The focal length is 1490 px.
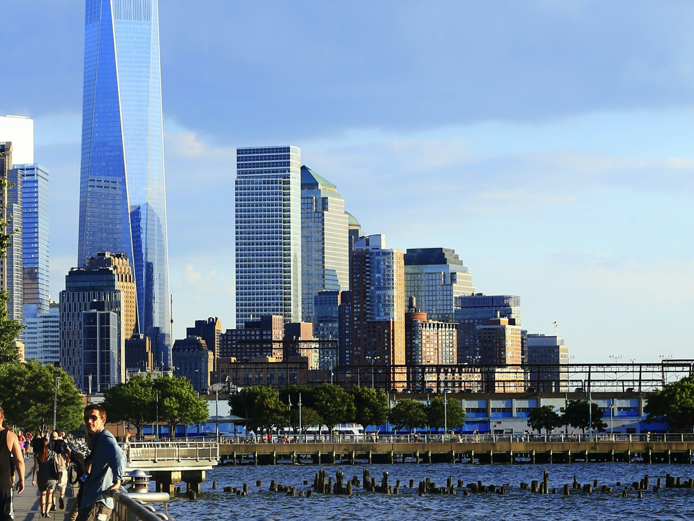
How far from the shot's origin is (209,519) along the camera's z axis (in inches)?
2791

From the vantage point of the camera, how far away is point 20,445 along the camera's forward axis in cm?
3861

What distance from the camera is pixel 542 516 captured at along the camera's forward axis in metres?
78.5

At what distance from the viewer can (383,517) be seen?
76.7 metres

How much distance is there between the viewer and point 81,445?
215ft
